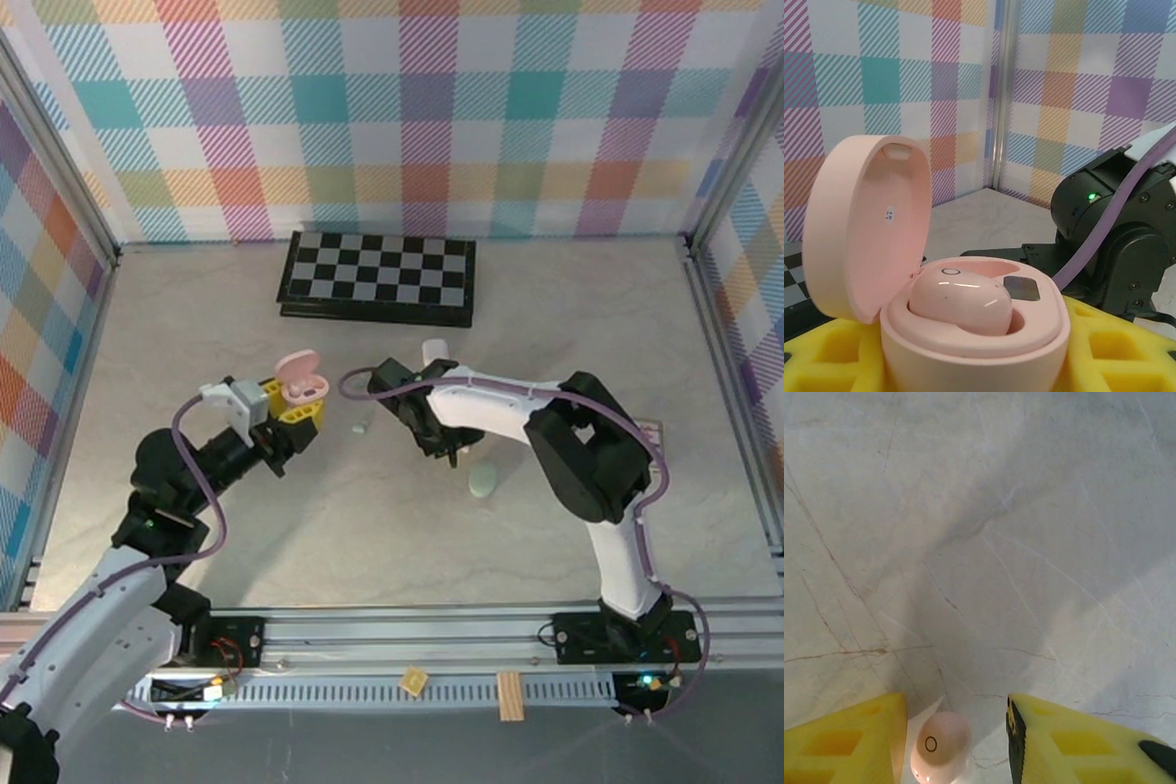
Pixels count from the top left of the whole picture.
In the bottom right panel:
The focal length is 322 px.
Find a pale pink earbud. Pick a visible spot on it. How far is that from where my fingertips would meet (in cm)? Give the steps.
Where the fingertips would meet: at (956, 710), depth ≈ 9.3 cm
Pale pink earbud: at (939, 745), depth ≈ 9.0 cm
Forward = object depth - fingertip depth = 9.0 - 9.3 = -0.3 cm
Right of the fingertips ≈ -0.5 cm
Down from the fingertips ≈ 0.9 cm
Distance = sqrt(forward^2 + right^2 + down^2) = sqrt((-0.3)^2 + (-0.5)^2 + 0.9^2) = 1.1 cm
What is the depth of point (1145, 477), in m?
0.113
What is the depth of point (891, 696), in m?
0.086
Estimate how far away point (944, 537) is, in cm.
8.8
